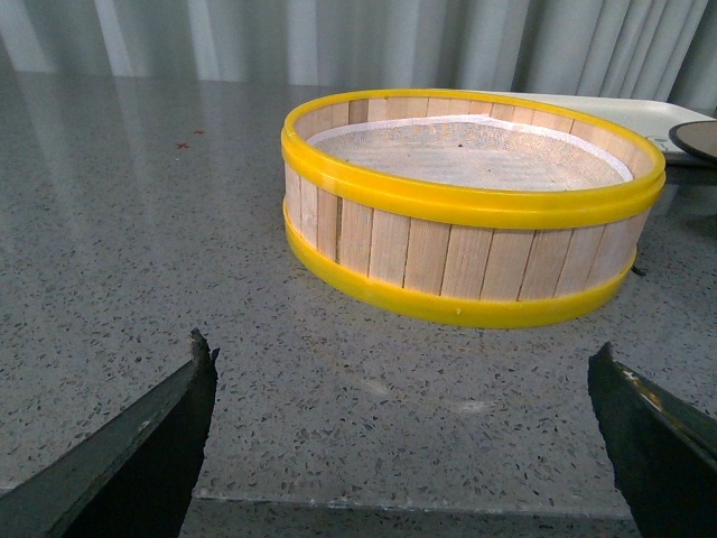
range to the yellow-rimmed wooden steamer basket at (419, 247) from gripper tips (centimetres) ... 10
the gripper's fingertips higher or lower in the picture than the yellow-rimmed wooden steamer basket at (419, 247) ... lower
